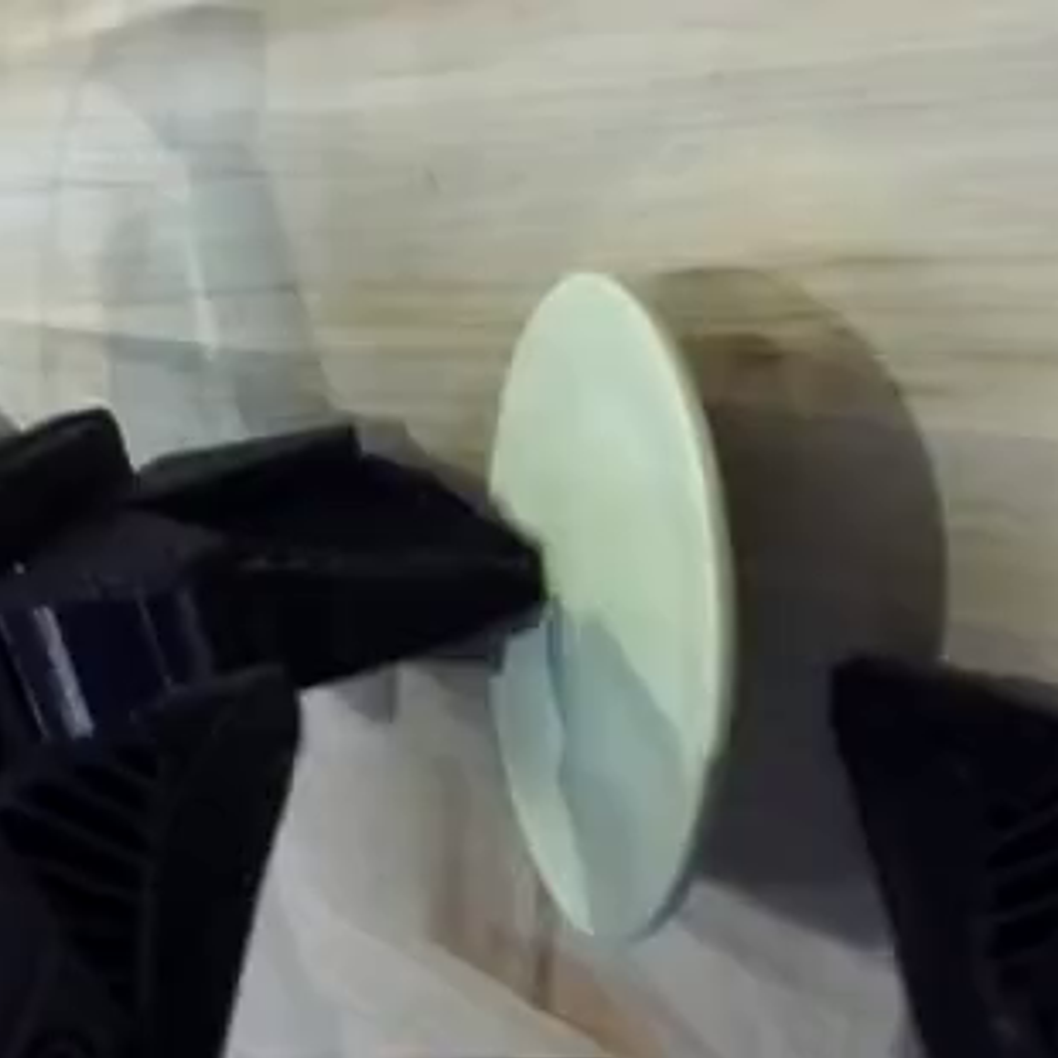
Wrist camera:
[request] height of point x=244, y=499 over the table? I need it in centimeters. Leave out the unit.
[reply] 4.1
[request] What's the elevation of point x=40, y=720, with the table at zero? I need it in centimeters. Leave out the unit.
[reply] 9.2
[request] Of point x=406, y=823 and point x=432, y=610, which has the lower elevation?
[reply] point x=406, y=823
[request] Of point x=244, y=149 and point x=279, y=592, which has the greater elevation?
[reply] point x=279, y=592
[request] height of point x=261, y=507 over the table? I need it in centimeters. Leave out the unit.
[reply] 3.9
